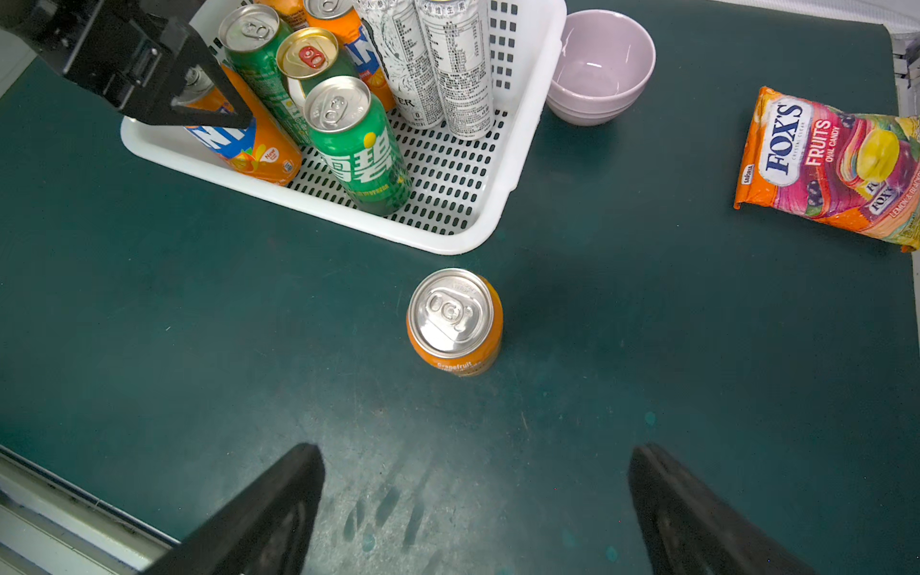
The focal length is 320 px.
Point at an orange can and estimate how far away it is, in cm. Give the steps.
Position in the image: (455, 316)
Edges: (408, 309), (501, 332)
Apparent size = sqrt((501 - 408)^2 + (332 - 309)^2) = 96 px
Real size: about 6.3 cm
Distance = focal length * real size / apparent size = 320 * 6.3 / 96 = 21.0 cm
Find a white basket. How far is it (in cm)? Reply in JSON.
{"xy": [465, 174], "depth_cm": 37.0}
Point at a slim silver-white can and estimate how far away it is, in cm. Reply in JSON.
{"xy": [455, 20], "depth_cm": 25.0}
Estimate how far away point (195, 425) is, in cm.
31.0
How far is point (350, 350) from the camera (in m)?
0.322
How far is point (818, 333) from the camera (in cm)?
30.0
